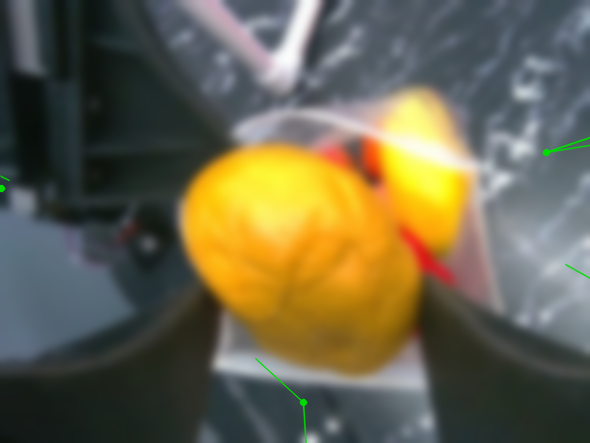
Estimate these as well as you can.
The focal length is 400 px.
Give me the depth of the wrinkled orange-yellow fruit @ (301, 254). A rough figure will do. 0.11 metres
